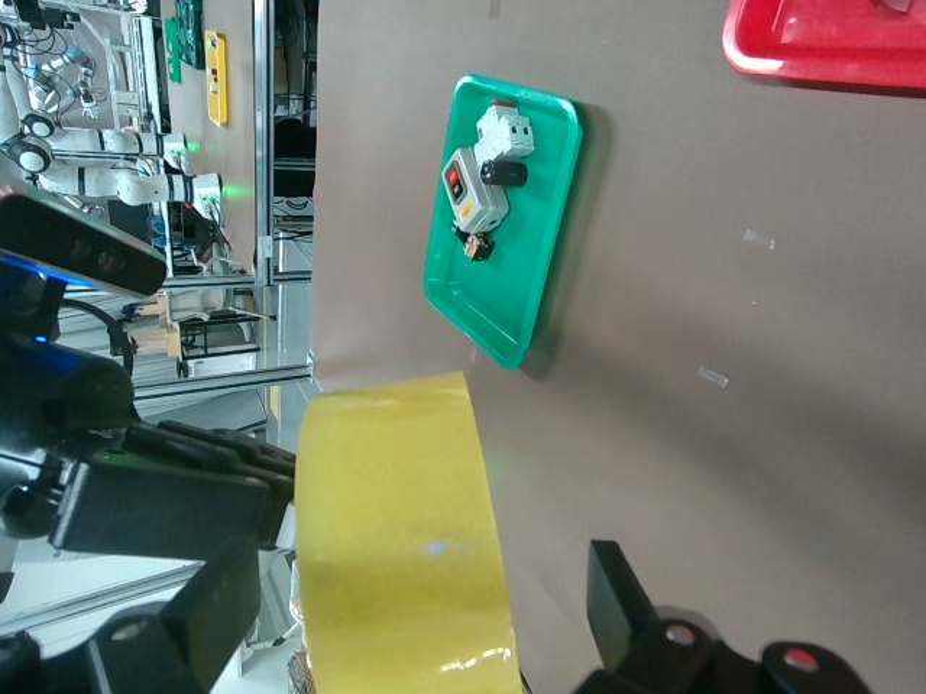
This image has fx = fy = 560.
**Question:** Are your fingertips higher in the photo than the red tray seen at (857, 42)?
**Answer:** No.

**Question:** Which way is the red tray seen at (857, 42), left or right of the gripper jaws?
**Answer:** Right.

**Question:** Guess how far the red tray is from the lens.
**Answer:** 38.3 cm.

